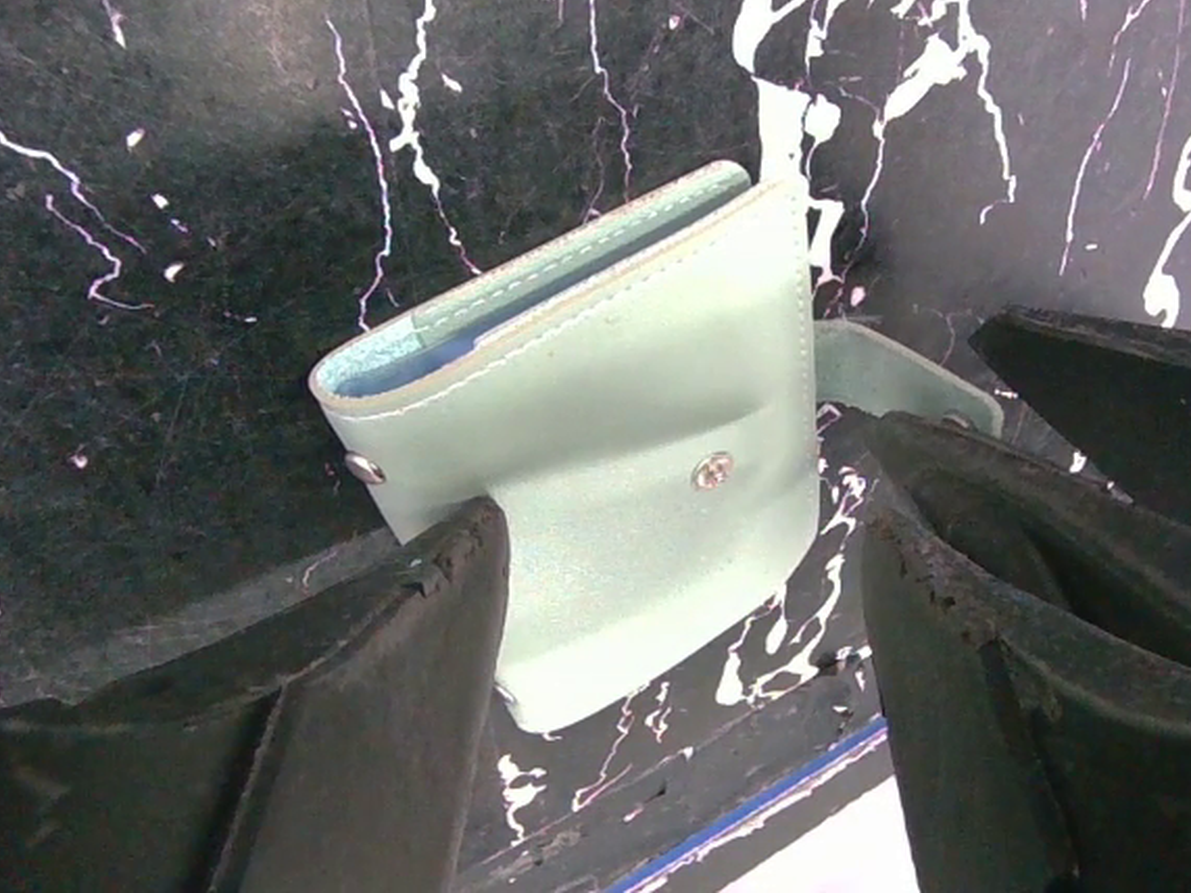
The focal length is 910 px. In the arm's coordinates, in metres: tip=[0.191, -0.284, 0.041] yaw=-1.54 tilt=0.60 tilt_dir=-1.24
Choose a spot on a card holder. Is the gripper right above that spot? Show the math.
Card holder: at (589, 391)
Spot straight below the gripper: (641, 465)
Error right in the image ≈ -0.008 m
Error up in the image ≈ 0.020 m
Image right, in the arm's axes = (cos(yaw), sin(yaw)) = (cos(-1.54), sin(-1.54)) = (0.031, -1.000)
Image up, in the arm's axes = (-sin(yaw), cos(yaw)) = (1.000, 0.031)
Move = error right × image right + error up × image up = -0.008 × (0.031, -1.000) + 0.020 × (1.000, 0.031) = (0.020, 0.009) m
Goal = tip + move = (0.191, -0.284) + (0.020, 0.009) = (0.211, -0.275) m
Distance to move = √(0.020² + 0.009²) = 0.022 m
Lined up (within 0.02 m)? 0.022 ≥ 0.02, so no
